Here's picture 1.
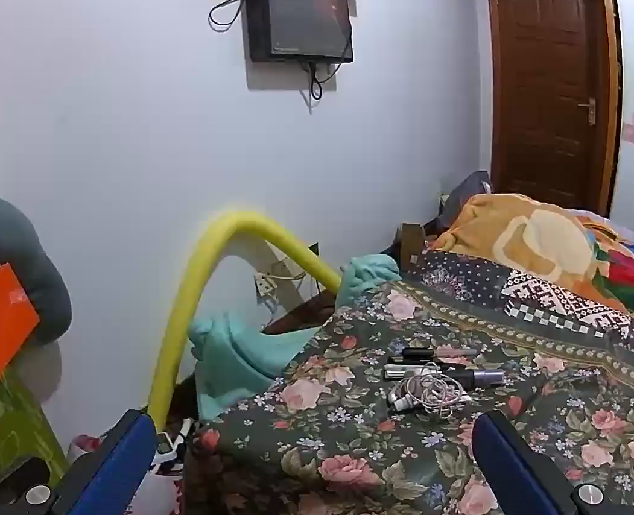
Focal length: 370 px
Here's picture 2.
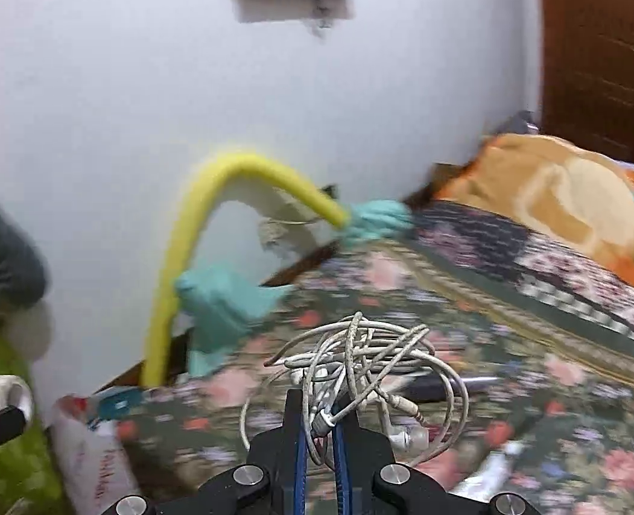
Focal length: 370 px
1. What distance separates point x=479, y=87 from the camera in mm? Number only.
1733
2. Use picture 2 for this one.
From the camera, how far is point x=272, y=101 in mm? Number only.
990
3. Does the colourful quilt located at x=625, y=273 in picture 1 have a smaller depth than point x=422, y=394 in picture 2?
No
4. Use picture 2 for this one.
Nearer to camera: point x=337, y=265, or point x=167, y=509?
point x=167, y=509
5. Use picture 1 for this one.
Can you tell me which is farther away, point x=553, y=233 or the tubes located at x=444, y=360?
point x=553, y=233
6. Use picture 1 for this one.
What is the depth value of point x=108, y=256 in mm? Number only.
803
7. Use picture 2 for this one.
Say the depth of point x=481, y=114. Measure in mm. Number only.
1833
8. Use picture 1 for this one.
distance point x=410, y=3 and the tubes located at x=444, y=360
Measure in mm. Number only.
1808
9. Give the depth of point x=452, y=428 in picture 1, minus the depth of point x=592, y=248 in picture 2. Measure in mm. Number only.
-67
